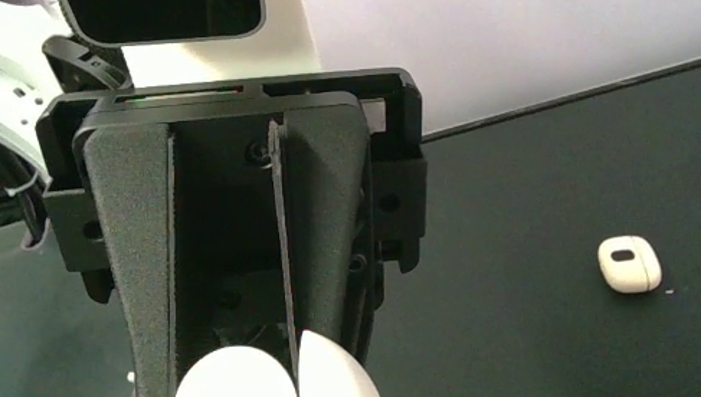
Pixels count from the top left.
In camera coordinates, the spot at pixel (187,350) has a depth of 13.6 centimetres.
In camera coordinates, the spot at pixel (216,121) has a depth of 14.6 centimetres.
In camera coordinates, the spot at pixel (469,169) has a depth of 68.1 centimetres.
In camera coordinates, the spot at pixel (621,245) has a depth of 53.7 centimetres.
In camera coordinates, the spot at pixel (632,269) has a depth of 51.9 centimetres.
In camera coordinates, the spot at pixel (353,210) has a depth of 14.1 centimetres.
